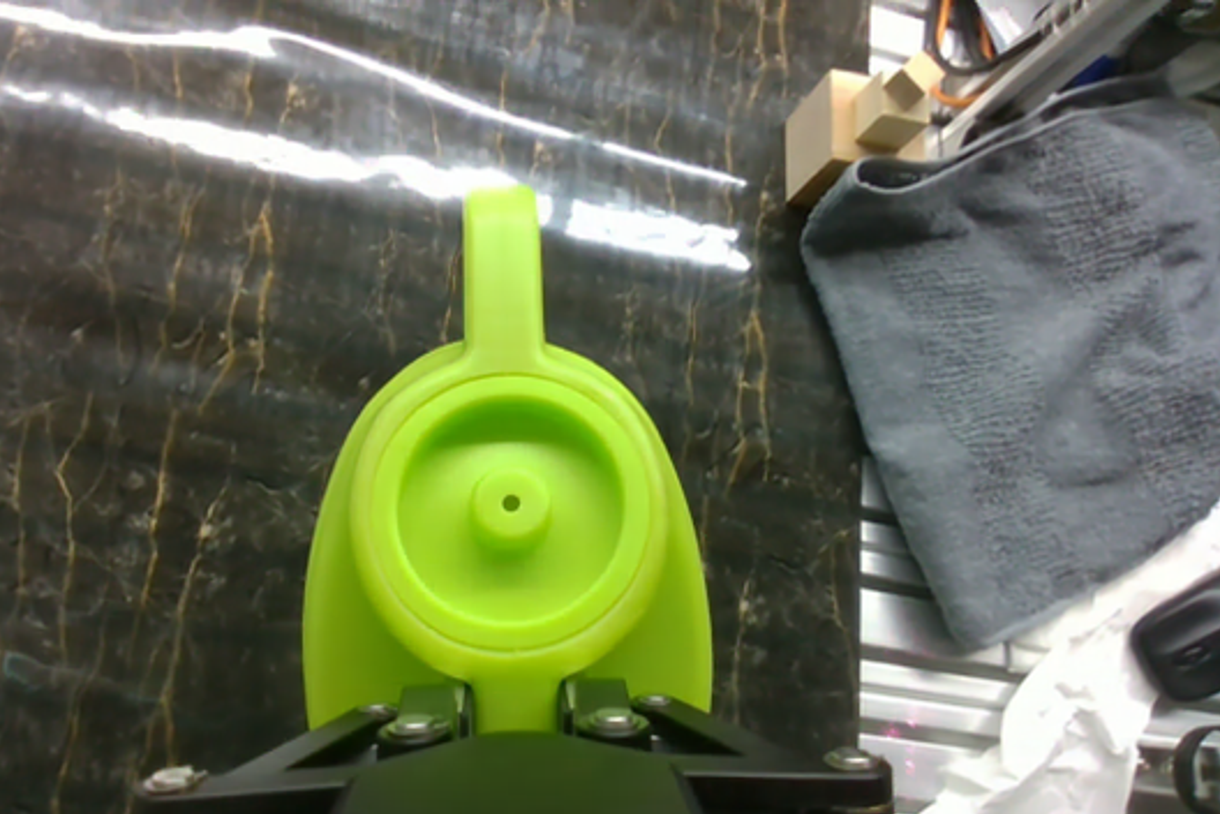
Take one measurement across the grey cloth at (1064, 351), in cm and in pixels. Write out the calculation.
Physical span ≈ 27.6 cm
Opposite edges: (989, 137), (1139, 563)
Span in pixels = √((1139 - 989)² + (563 - 137)²) = 452 px
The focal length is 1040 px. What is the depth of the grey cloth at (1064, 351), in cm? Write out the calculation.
Depth = focal length × physical span / span in pixels = 1040 × 27.6 / 452 = 63.5 cm
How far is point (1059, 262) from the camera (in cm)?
68.3
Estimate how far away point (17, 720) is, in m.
0.492
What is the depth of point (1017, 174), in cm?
68.1
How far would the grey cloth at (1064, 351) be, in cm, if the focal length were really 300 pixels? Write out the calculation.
Depth = focal length × physical span / span in pixels = 300 × 27.6 / 452 = 18.3 cm
